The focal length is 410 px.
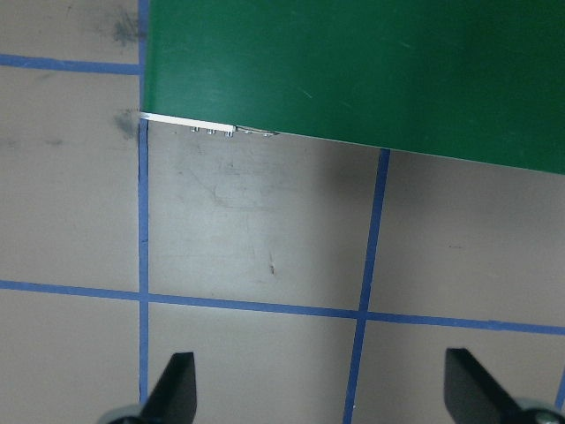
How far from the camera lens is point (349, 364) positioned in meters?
0.464

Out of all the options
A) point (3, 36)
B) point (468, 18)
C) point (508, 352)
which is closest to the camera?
point (468, 18)

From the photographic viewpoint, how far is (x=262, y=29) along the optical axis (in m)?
0.319

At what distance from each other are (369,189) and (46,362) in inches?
16.36

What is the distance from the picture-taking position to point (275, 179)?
416 millimetres

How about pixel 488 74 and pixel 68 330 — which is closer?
pixel 488 74

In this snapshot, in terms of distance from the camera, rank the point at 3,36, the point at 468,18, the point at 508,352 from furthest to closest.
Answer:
the point at 508,352
the point at 3,36
the point at 468,18

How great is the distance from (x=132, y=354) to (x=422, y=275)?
1.101 feet

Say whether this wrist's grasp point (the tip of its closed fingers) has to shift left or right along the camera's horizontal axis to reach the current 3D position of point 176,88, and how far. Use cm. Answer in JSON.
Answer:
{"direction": "left", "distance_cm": 10.1}

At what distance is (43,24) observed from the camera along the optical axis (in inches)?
15.21

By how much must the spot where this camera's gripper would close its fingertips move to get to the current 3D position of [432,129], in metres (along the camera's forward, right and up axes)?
(0.174, 0.107, 0.126)

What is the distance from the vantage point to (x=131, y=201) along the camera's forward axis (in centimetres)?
42.4

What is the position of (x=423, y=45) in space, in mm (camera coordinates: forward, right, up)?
(323, 108, 131)

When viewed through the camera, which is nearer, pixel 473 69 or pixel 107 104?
pixel 473 69

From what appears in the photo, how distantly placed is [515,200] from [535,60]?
5.76 inches

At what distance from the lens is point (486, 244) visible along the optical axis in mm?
429

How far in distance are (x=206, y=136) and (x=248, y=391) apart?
294 mm

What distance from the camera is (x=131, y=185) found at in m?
0.421

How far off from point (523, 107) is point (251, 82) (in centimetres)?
22.3

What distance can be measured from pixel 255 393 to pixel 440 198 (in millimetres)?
302

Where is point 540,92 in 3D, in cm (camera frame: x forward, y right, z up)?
(33.2, 20.8, 9.7)

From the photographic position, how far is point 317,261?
17.17 inches

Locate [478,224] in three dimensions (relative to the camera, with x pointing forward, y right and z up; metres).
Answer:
(0.424, 0.199, -0.014)

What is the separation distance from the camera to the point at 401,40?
1.055 feet

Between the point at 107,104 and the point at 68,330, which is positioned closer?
the point at 107,104

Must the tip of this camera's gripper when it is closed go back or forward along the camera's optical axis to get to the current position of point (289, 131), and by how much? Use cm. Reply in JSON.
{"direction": "forward", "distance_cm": 17.3}

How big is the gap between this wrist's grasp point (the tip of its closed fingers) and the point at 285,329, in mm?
304
